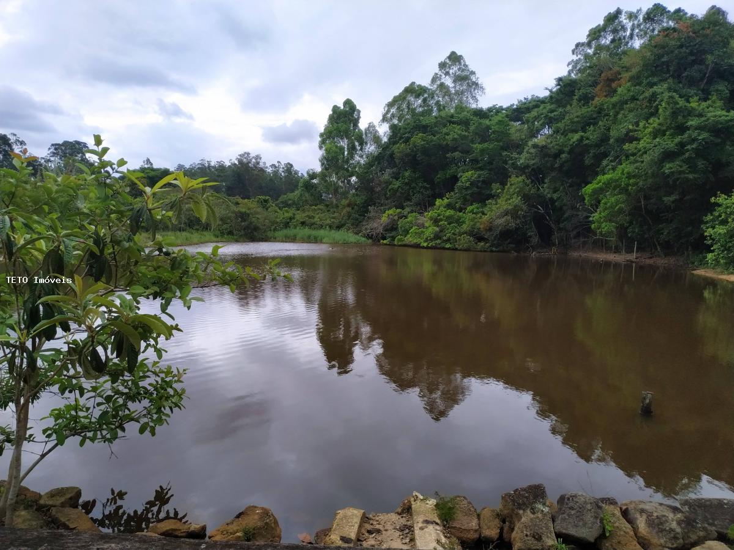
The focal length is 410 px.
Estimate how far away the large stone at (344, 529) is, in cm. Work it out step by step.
Edge pixels: (351, 507), (339, 546)
Real span ≈ 21.7 cm
Span in pixels = √((351 − 339)² + (546 − 507)²) = 41 px
Depth = focal length × real span ÷ span in pixels = 410 × 21.7 ÷ 41 = 217.0 cm
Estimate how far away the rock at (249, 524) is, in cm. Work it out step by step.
Edge pixels: (208, 534), (281, 537)
Real span ≈ 38.6 cm
Span in pixels = √((281 − 208)² + (537 − 534)²) = 73 px
Depth = focal length × real span ÷ span in pixels = 410 × 38.6 ÷ 73 = 216.8 cm
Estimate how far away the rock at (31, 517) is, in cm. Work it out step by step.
Edge pixels: (12, 522), (46, 523)
Real span ≈ 16.9 cm
Span in pixels = √((46 − 12)² + (523 − 522)²) = 34 px
Depth = focal length × real span ÷ span in pixels = 410 × 16.9 ÷ 34 = 203.8 cm
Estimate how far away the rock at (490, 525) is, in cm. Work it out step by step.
Edge pixels: (489, 507), (491, 543)
Real span ≈ 19.9 cm
Span in pixels = √((491 − 489)² + (543 − 507)²) = 36 px
Depth = focal length × real span ÷ span in pixels = 410 × 19.9 ÷ 36 = 226.6 cm
